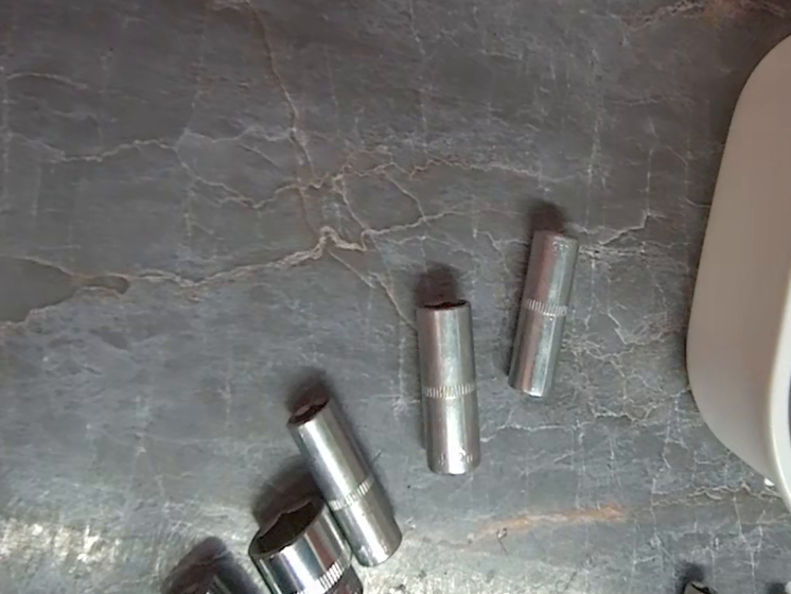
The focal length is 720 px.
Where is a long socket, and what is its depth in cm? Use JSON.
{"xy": [444, 319], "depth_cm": 21.2}
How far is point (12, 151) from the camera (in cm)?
18.7
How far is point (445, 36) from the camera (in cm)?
21.9
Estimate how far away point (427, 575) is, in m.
0.23
